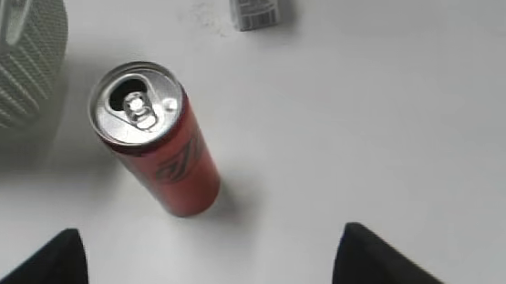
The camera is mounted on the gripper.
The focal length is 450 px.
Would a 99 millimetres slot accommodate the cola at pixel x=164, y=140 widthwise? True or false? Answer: True.
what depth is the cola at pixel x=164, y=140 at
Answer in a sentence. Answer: Along the camera's viewing axis, the cola at pixel x=164, y=140 is 266 millimetres out.
